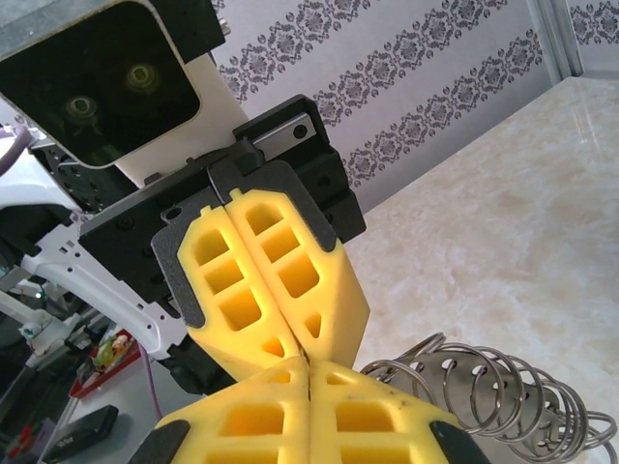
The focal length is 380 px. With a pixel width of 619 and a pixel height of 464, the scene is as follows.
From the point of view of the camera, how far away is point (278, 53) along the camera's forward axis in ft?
2.169

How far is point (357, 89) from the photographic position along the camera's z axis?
0.708 metres

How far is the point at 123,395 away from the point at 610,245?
0.865m

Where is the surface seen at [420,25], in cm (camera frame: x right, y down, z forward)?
(19.7, -37.6, 67.4)

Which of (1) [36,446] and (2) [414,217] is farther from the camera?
(1) [36,446]

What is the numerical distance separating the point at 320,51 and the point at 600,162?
46.5cm

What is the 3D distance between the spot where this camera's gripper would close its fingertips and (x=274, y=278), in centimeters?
3.0

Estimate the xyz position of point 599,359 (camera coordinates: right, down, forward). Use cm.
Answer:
(25.3, 10.8, 33.0)

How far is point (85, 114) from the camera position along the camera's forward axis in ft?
0.353

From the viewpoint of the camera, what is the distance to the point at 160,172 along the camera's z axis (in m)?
0.147

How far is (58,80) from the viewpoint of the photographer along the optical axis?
9.7 cm

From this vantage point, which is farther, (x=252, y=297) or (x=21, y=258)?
(x=21, y=258)

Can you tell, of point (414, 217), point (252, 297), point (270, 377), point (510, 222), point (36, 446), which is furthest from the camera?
point (36, 446)

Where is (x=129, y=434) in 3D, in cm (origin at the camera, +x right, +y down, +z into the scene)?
(-31.8, 35.0, 66.4)

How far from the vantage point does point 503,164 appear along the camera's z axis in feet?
2.027

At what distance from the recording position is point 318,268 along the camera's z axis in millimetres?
109

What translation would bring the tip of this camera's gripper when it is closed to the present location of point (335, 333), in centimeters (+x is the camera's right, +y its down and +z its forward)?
(0.6, -1.0, 0.7)

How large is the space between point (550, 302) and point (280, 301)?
0.393 meters

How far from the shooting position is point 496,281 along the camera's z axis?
45.4 centimetres

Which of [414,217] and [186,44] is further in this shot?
[414,217]

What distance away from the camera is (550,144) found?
58.3cm

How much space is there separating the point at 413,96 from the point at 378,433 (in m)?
0.756

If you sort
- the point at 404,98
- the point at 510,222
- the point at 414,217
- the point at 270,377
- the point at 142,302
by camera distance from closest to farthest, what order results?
the point at 270,377, the point at 142,302, the point at 510,222, the point at 414,217, the point at 404,98

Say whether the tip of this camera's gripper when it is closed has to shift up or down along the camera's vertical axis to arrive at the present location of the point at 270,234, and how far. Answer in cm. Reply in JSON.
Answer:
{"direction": "up", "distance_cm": 3.6}

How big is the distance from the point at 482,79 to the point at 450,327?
529mm

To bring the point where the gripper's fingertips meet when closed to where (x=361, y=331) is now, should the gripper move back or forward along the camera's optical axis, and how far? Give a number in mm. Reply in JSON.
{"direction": "forward", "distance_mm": 22}

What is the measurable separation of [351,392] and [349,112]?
70.7cm
